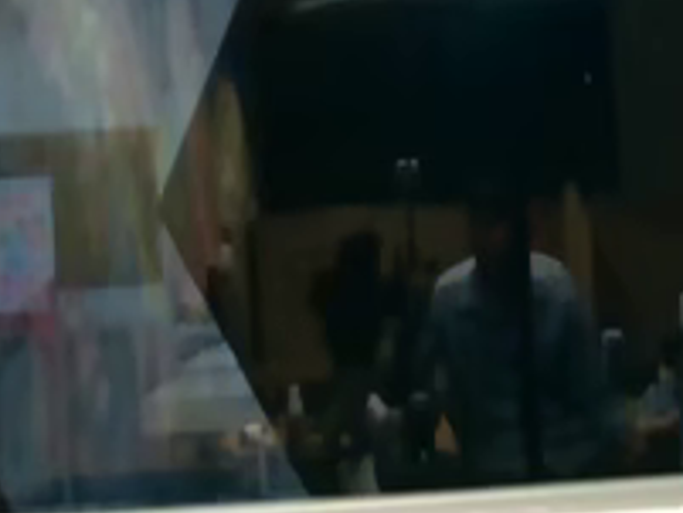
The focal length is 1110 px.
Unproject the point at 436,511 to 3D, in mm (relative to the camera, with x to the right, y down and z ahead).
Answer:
(67, 177, 765)

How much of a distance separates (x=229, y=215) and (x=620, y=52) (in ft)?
0.971

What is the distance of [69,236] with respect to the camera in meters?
0.782

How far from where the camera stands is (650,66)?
2.509ft

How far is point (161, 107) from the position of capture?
0.777 m

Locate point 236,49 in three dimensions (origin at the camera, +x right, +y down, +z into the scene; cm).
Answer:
(-7.2, -14.4, 77.4)

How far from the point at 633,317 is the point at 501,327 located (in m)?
0.094

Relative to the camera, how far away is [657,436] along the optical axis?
2.533ft

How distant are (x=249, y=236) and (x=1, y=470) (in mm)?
241

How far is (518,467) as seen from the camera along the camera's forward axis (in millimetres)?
775

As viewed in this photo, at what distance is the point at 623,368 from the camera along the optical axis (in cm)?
77.1

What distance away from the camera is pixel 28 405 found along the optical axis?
78.5 cm

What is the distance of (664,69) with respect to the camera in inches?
30.09

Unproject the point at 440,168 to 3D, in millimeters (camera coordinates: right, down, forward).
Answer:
(70, -62, 771)

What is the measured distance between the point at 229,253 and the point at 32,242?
0.138 meters

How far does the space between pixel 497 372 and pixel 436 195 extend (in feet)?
0.431

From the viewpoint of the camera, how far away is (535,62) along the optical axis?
0.767 meters
